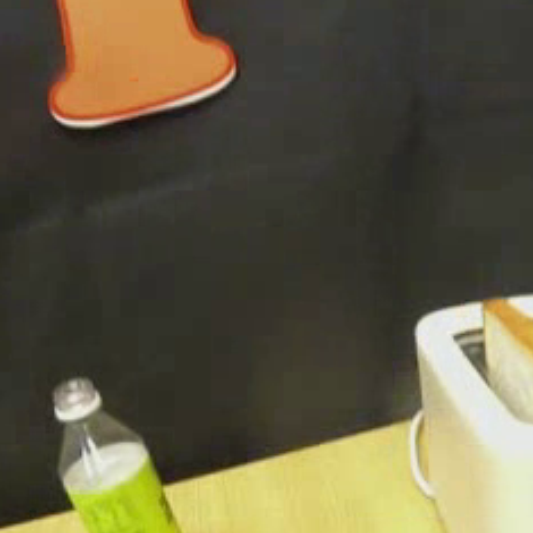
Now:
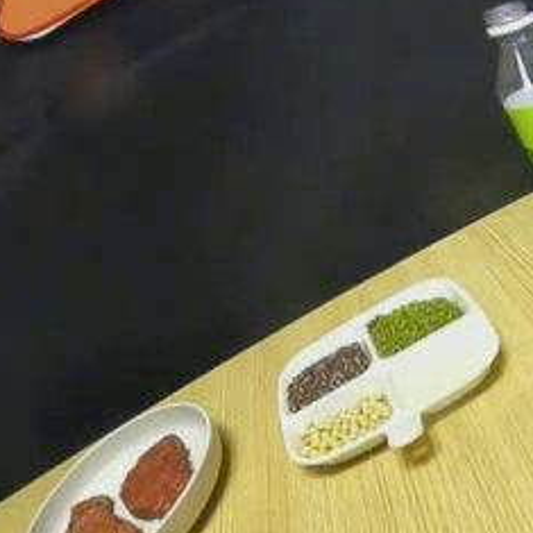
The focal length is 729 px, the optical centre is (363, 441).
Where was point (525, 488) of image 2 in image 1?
out of view
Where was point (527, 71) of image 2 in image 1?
[92, 444]
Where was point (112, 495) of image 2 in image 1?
out of view
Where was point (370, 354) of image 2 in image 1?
out of view
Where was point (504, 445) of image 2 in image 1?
out of view
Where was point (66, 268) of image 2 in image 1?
out of view
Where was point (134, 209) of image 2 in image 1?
out of view
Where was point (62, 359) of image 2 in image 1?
out of view
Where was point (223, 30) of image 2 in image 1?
out of view
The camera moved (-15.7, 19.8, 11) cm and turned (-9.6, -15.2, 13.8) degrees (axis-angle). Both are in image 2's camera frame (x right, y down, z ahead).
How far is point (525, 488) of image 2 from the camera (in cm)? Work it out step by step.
Same point in image 1: out of view, so can't triangulate
Depth ≈ 36.9 cm
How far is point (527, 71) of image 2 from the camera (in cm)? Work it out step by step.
Same point in image 1: (92, 444)
Lens distortion: too large to triangulate
Depth ≈ 36.0 cm
